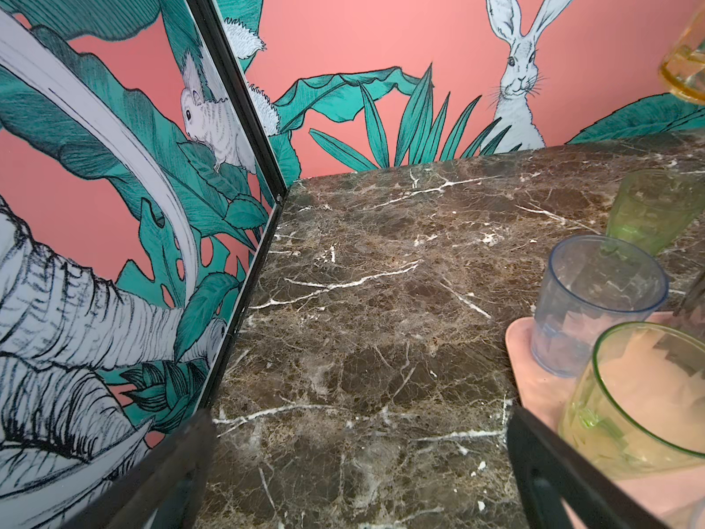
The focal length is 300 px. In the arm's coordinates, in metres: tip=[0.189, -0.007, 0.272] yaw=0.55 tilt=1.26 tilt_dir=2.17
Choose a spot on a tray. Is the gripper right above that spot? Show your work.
Tray: at (663, 492)
Spot straight below the gripper: (401, 525)
Error right in the picture ≈ 0.230 m
Error up in the picture ≈ 0.014 m
Picture right, in the arm's axes = (cos(yaw), sin(yaw)) = (cos(0.55), sin(0.55)) = (0.853, 0.523)
Picture up, in the arm's axes = (-sin(yaw), cos(yaw)) = (-0.523, 0.853)
Move = error right × picture right + error up × picture up = 0.230 × (0.853, 0.523) + 0.014 × (-0.523, 0.853) = (0.189, 0.132) m
New position = tip + move = (0.189, -0.007) + (0.189, 0.132) = (0.378, 0.125) m
Distance to move = √(0.189² + 0.132²) = 0.231 m
Lined up (within 0.02 m)? 0.231 ≥ 0.02, so no
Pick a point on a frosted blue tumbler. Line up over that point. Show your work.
Frosted blue tumbler: at (604, 286)
Spot straight below the gripper: (401, 525)
Error right in the picture ≈ 0.219 m
Error up in the picture ≈ 0.151 m
Picture right, in the arm's axes = (cos(yaw), sin(yaw)) = (cos(0.55), sin(0.55)) = (0.853, 0.523)
Picture up, in the arm's axes = (-sin(yaw), cos(yaw)) = (-0.523, 0.853)
Move = error right × picture right + error up × picture up = 0.219 × (0.853, 0.523) + 0.151 × (-0.523, 0.853) = (0.108, 0.243) m
New position = tip + move = (0.189, -0.007) + (0.108, 0.243) = (0.297, 0.236) m
Distance to move = √(0.108² + 0.243²) = 0.266 m
Lined up before the move (within 0.02 m)? 0.266 ≥ 0.02, so no
